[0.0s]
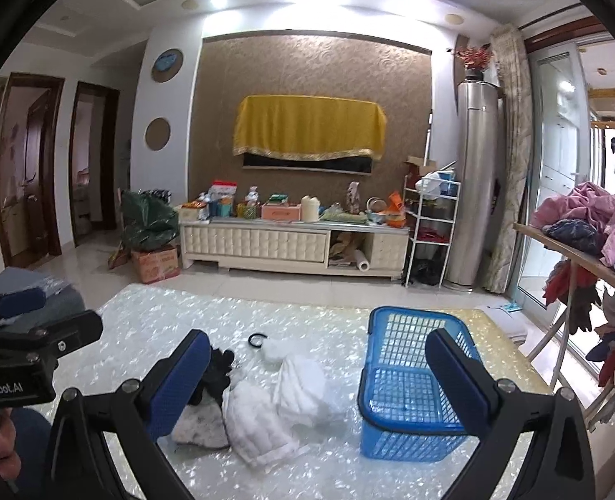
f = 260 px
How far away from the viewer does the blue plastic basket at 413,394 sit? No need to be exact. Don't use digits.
thirty-nine centimetres
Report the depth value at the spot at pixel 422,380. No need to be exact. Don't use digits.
forty-two centimetres
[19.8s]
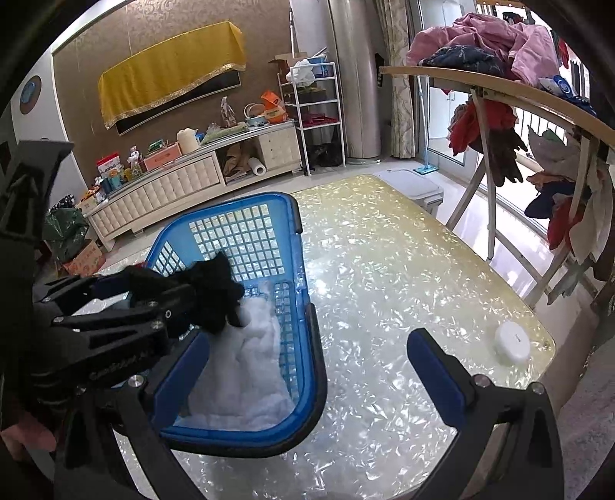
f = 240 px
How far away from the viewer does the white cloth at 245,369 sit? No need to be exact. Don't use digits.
nineteen centimetres
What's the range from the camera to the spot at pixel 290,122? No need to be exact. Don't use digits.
one hundred forty-three centimetres
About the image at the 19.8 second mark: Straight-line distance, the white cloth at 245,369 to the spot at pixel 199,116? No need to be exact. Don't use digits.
one hundred eighty-eight centimetres
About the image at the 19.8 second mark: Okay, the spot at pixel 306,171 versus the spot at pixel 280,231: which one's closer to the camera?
the spot at pixel 280,231
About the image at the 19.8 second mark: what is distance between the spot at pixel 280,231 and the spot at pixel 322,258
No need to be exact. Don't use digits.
eleven centimetres
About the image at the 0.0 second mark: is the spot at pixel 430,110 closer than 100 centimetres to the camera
no
